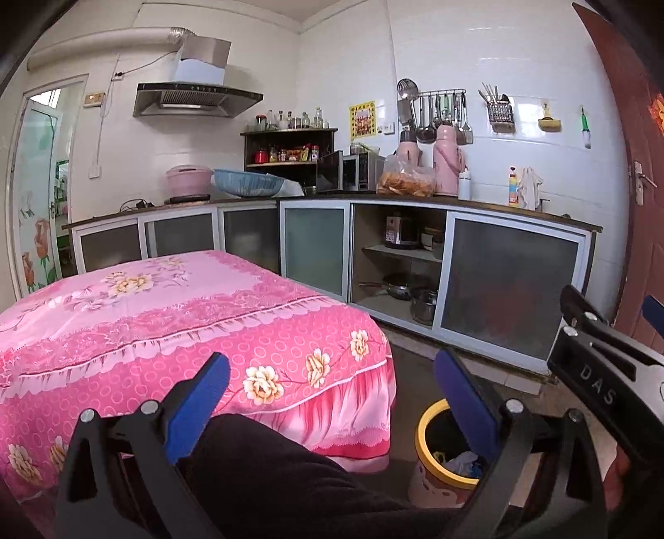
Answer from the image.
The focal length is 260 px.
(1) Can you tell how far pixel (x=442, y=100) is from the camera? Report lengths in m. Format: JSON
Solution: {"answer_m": 1.22}
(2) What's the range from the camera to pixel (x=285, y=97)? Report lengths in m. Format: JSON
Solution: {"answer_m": 2.03}
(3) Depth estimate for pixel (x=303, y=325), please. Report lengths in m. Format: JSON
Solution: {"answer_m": 0.36}
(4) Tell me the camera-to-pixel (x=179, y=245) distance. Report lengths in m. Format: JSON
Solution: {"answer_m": 1.27}
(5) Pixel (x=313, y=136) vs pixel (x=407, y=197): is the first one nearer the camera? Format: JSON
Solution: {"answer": false}
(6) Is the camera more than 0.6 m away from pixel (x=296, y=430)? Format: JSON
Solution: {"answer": false}
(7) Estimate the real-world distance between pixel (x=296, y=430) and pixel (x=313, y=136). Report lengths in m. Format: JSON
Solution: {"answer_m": 2.25}
